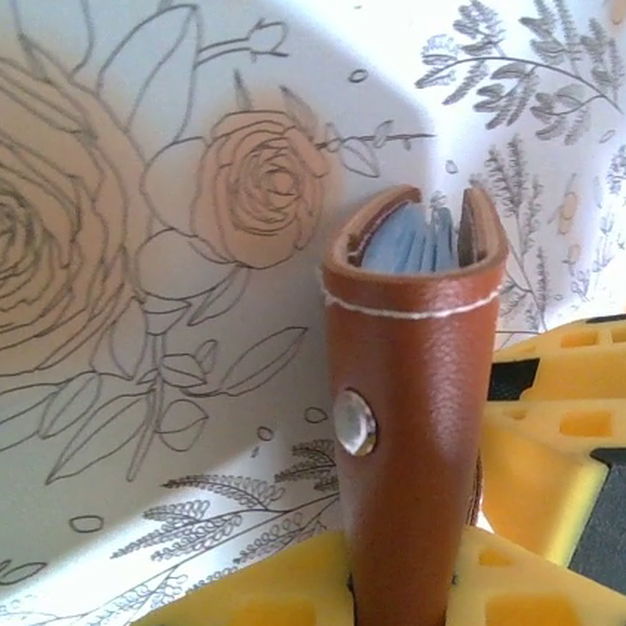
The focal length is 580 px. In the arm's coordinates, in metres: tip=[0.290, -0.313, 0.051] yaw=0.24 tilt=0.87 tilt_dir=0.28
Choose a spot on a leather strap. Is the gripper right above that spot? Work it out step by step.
Leather strap: at (409, 338)
Going straight down, the gripper lands at: (258, 476)
Gap right in the image: about -0.018 m (as if seen from straight overhead; perspective puts the point's pixel right of the landing spot)
Gap up in the image: about 0.049 m
Image right, in the arm's axes = (cos(yaw), sin(yaw)) = (cos(0.24), sin(0.24)) = (0.971, 0.238)
Image up, in the arm's axes = (-sin(yaw), cos(yaw)) = (-0.238, 0.971)
Move = gap right * image right + gap up * image up = -0.018 * (0.971, 0.238) + 0.049 * (-0.238, 0.971) = (-0.029, 0.043) m
New position = tip + move = (0.290, -0.313) + (-0.029, 0.043) = (0.261, -0.270) m
Distance to move = sqrt((-0.029)^2 + 0.043^2) = 0.052 m
Lined up (within 0.02 m)? 0.052 >= 0.02, so no
